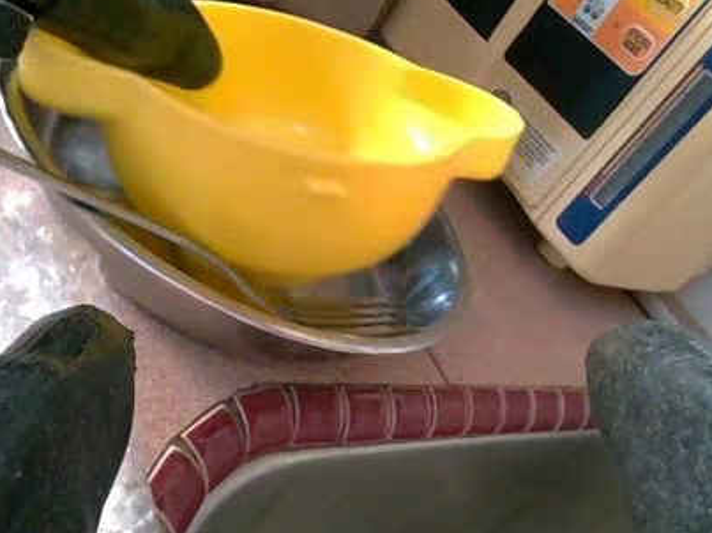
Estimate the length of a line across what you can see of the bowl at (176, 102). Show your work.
Physical size: about 11.1 cm
Edge pixels: (29, 40), (434, 212)
Size in pixels = sqrt((434 - 29)^2 + (212 - 40)^2) = 440 px
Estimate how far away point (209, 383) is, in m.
0.197
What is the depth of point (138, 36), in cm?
17.2
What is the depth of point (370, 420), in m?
0.228
